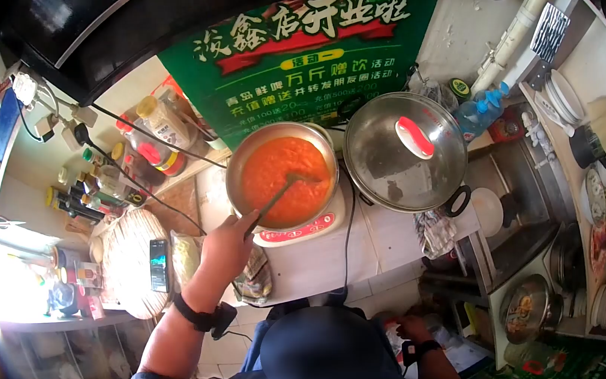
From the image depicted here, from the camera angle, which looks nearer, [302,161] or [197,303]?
[197,303]

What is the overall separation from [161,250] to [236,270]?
39.2cm

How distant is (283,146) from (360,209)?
290 mm

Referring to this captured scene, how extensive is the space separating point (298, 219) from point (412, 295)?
110.3cm

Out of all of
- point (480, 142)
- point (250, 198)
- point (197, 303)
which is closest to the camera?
point (197, 303)

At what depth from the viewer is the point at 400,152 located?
609mm

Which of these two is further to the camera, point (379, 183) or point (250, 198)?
point (379, 183)

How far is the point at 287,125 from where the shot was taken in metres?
0.625

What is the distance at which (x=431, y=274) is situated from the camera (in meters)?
1.135

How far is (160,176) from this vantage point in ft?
2.376

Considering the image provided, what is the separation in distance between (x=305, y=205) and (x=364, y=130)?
9.88 inches

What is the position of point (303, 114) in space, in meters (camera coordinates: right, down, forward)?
(0.001, -0.223, 0.669)

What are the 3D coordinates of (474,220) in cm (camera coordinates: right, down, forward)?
(56.1, 10.7, 60.5)

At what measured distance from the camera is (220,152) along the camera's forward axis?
2.432 feet

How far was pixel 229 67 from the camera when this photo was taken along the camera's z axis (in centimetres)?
40.7

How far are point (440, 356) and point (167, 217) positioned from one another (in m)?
0.940

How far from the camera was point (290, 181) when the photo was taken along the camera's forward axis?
22.18 inches

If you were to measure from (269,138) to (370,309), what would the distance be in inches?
49.89

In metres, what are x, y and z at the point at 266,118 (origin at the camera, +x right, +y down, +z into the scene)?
(-0.105, -0.200, 0.626)

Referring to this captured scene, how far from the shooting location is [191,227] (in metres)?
0.676

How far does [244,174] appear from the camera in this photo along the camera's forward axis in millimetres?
643

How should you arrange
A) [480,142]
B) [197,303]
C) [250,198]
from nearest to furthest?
[197,303] < [250,198] < [480,142]
